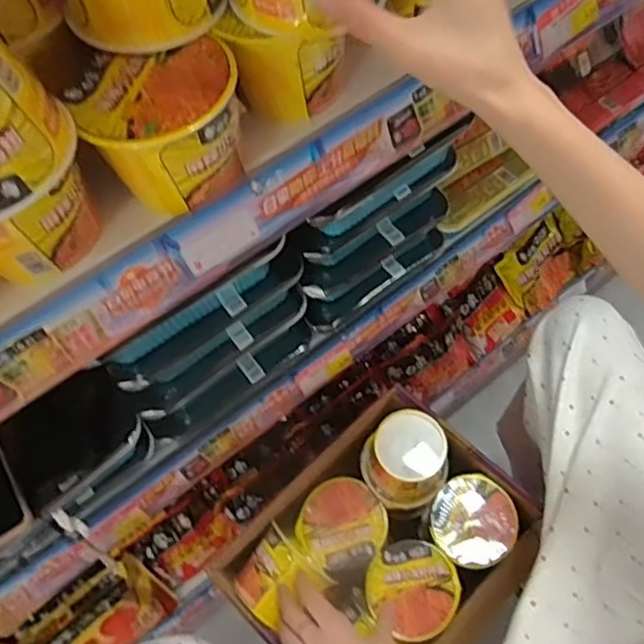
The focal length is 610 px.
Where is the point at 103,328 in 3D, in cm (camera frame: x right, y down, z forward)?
(-13.8, 0.4, 40.6)

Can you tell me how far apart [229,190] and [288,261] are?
0.137 metres

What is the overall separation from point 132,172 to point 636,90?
0.674 metres

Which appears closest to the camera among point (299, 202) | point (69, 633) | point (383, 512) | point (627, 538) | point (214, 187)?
point (214, 187)

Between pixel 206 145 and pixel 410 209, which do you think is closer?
pixel 206 145

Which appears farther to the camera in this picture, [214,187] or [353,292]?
[353,292]

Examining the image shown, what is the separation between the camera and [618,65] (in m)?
0.759

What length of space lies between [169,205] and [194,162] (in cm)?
4.3

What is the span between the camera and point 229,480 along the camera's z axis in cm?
89.6

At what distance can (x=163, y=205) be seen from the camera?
0.396 m

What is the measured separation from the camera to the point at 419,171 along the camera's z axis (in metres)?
0.541

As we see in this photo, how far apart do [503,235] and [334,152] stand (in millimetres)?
388

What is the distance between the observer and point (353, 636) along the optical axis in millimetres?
544

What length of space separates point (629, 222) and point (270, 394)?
433 millimetres

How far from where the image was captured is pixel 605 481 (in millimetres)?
555

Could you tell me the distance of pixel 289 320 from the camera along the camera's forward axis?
58.8 centimetres

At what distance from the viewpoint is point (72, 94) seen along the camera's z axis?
35.6cm

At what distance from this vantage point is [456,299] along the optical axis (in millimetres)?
992

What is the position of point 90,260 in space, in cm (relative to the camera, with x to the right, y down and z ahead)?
(-14.3, -3.9, 39.6)

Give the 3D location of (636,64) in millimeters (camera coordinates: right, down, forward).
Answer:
(418, -342, 759)

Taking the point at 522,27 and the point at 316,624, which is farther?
the point at 316,624

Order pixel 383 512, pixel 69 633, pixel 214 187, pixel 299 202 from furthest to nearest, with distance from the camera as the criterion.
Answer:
pixel 69 633 > pixel 383 512 > pixel 299 202 > pixel 214 187

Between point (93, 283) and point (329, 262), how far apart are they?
244mm
